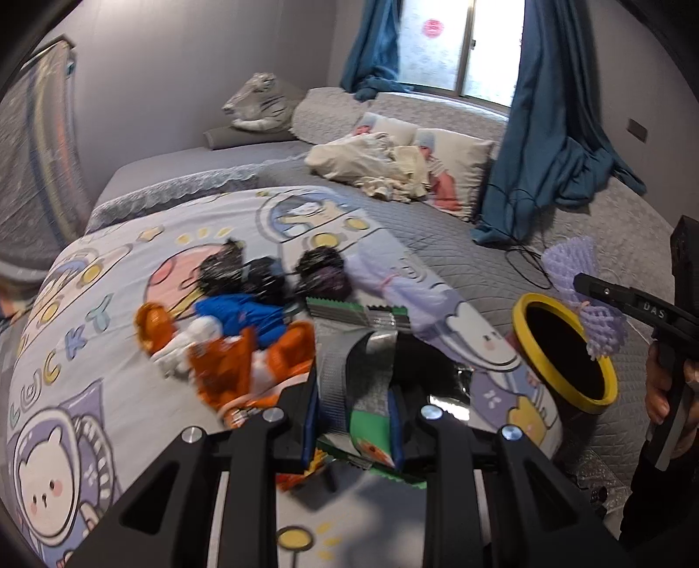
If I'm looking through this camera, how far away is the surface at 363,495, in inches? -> roughly 6.3 in
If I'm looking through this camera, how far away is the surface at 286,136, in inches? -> roughly 72.6 in
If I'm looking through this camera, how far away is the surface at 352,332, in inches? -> roughly 3.8 in
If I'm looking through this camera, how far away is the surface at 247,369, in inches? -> roughly 6.9 in
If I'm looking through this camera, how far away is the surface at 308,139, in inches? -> roughly 70.2 in
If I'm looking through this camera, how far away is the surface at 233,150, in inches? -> roughly 61.2 in
